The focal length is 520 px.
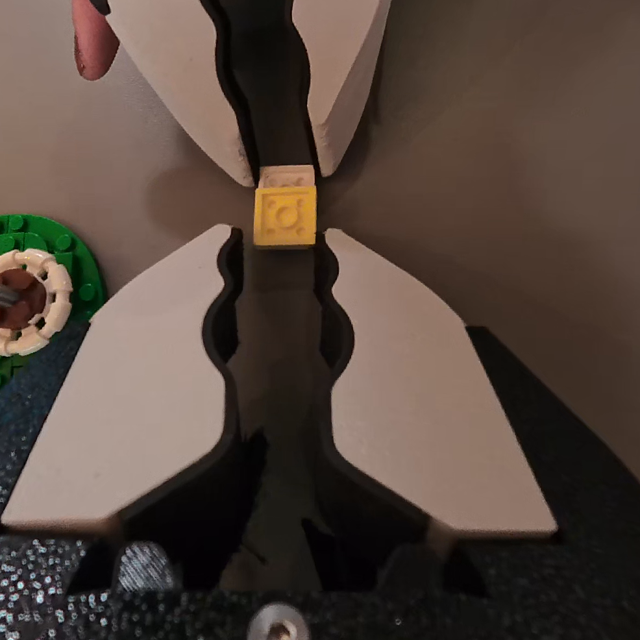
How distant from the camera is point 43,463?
0.07 metres

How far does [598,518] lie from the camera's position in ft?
0.23

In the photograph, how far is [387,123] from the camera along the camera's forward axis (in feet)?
0.50

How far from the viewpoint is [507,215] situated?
5.75 inches

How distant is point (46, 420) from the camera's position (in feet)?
0.24
